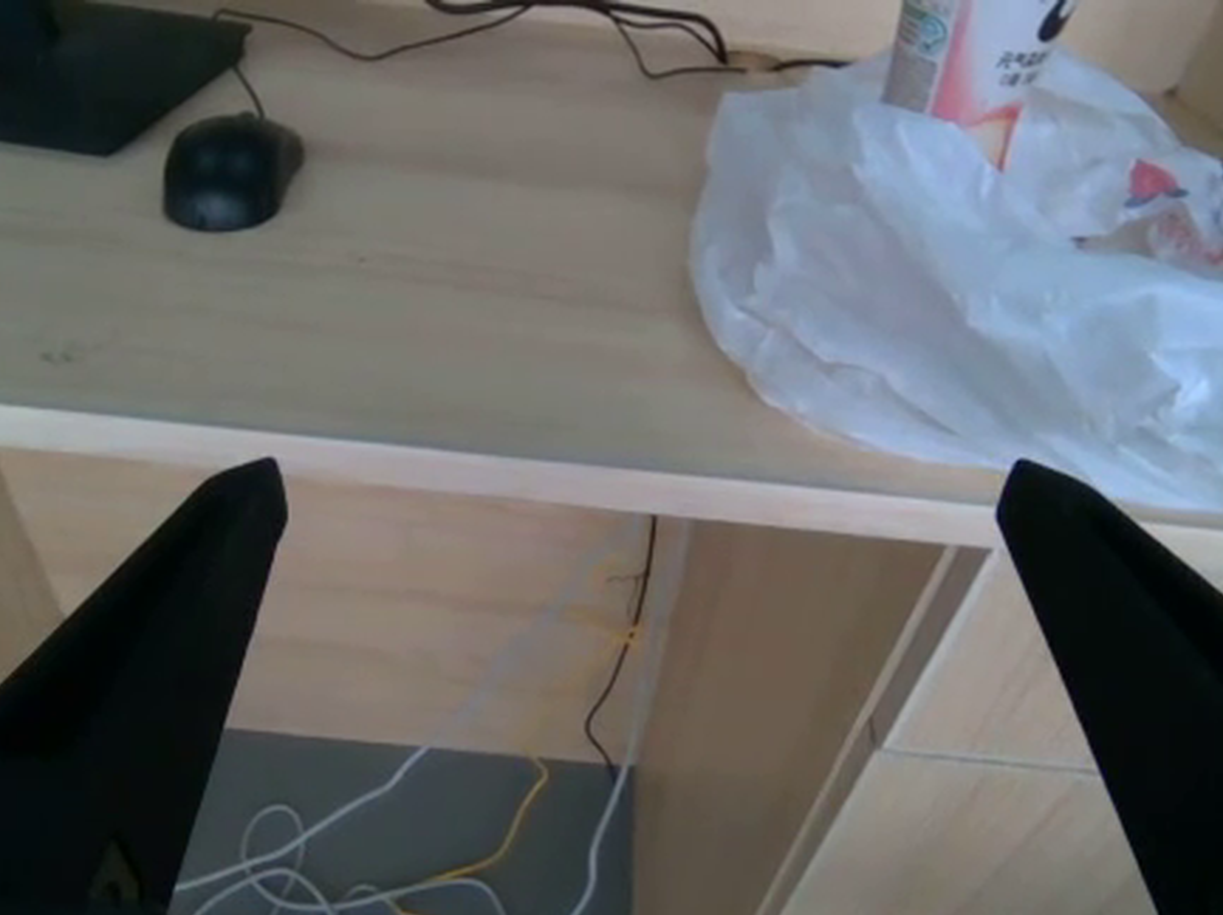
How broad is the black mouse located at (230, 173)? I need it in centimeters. 5.6
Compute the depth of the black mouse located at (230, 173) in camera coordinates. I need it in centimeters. 39.9
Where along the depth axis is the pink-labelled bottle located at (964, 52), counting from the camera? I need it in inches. 13.6
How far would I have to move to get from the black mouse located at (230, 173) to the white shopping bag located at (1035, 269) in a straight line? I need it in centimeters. 32.4
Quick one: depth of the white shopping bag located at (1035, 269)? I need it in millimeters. 255
